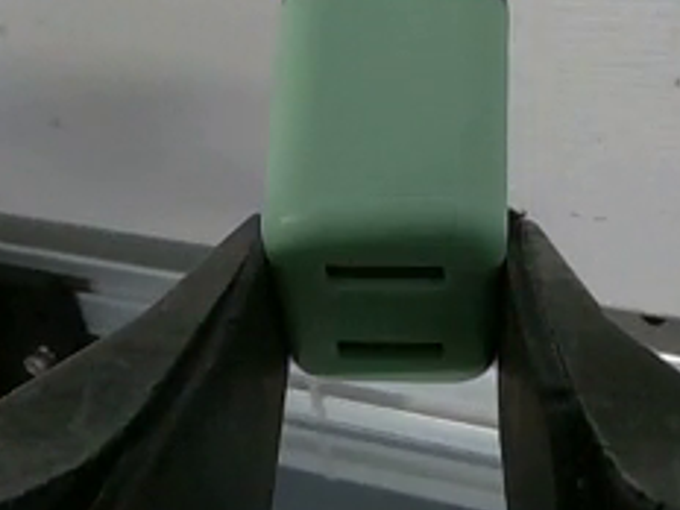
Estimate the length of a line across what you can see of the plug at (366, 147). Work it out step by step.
True size ≈ 2.5 cm
Opposite edges: (272, 146), (506, 150)
Size in pixels = √((506 − 272)² + (150 − 146)²) = 234 px
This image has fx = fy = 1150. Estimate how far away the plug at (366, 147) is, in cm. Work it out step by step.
Distance from the camera = focal length × true size ÷ size in pixels = 1150 × 2.5 ÷ 234 = 12.3 cm
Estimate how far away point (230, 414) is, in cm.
8.3
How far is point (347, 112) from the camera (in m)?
0.123
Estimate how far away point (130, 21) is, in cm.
38.2
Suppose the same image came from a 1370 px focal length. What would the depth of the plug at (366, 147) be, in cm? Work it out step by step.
Distance from the camera = focal length × true size ÷ size in pixels = 1370 × 2.5 ÷ 234 = 14.6 cm
